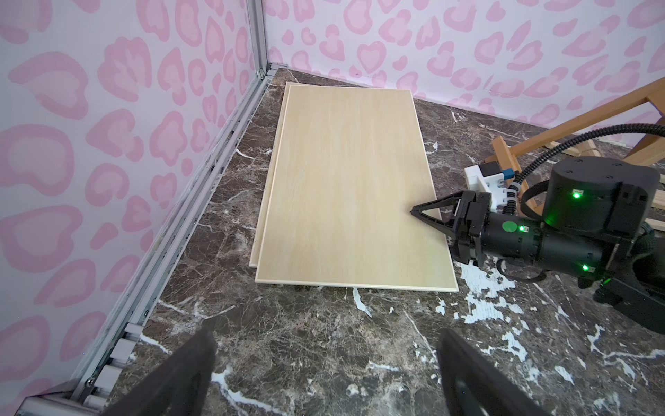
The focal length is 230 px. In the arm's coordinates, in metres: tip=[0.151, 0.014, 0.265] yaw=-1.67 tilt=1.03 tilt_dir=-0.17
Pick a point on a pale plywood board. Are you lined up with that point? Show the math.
Pale plywood board: pixel (343, 234)
Spot straight below the gripper: (303, 356)
Error right in the picture ≈ 0.061 m
Error up in the picture ≈ 0.166 m
Picture right, in the arm's axes = (cos(yaw), sin(yaw)) = (cos(-1.67), sin(-1.67)) = (-0.099, -0.995)
Picture up, in the arm's axes = (-sin(yaw), cos(yaw)) = (0.995, -0.099)
Move = error right * picture right + error up * picture up = 0.061 * (-0.099, -0.995) + 0.166 * (0.995, -0.099) = (0.159, -0.077) m
Target = tip + move = (0.151, 0.014) + (0.159, -0.077) = (0.310, -0.063) m
Length of the move = sqrt(0.159^2 + (-0.077)^2) = 0.177 m
Lined up (within 0.02 m)? 0.177 >= 0.02, so no
